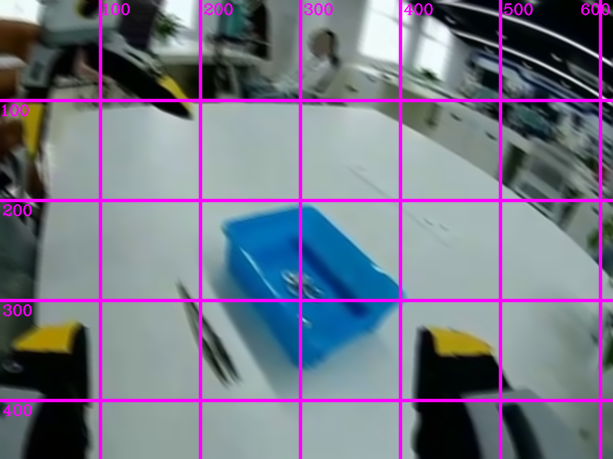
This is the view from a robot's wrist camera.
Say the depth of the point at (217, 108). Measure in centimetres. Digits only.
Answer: 80.2
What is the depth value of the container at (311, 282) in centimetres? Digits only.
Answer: 34.3
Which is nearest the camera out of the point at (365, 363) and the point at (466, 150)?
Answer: point at (365, 363)
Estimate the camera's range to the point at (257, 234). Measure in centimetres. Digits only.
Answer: 34.2
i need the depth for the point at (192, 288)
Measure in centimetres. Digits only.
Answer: 29.6
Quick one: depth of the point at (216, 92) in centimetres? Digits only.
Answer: 220.6
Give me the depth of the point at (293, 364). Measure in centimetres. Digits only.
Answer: 25.8
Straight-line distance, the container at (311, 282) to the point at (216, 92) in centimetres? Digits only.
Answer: 232.7
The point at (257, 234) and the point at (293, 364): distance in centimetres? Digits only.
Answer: 15.3
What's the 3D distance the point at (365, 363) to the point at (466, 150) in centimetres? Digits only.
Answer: 254.0
